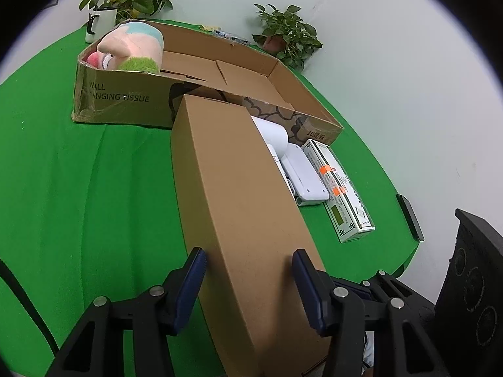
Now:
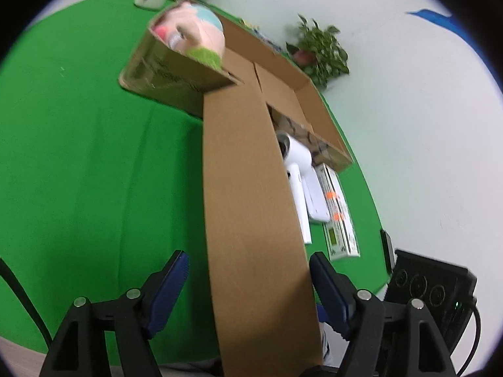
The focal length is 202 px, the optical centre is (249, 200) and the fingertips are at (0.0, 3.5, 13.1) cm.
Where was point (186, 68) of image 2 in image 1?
[121, 82]
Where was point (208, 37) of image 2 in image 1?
[136, 46]
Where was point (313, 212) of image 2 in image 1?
[305, 192]
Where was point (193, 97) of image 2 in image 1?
[139, 108]
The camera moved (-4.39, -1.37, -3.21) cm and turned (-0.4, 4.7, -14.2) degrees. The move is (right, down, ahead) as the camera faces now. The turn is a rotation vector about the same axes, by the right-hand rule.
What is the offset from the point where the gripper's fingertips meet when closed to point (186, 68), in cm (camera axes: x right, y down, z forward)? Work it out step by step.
Match in image 1: (121, 82)
Lens distortion: too large to triangulate
Depth by eye: about 17.0 cm
Right of the camera: about -6.5 cm
Down from the camera: about -13.7 cm
From the fingertips = (right, down, depth) - fingertips = (-6.5, -13.7, 17.0) - (0.0, 3.5, 13.1) = (-6.5, -17.2, 3.9) cm
Is that point where the fingertips would close? no
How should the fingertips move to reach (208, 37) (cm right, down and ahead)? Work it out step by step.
Match in image 1: (136, 46)
Lens distortion: too large to triangulate
Depth by eye: about 17.1 cm
Right of the camera: about -4.7 cm
Down from the camera: about -18.6 cm
From the fingertips = (right, down, depth) - fingertips = (-4.7, -18.6, 17.1) - (0.0, 3.5, 13.1) = (-4.7, -22.1, 4.0) cm
Is that point where the fingertips would close? no
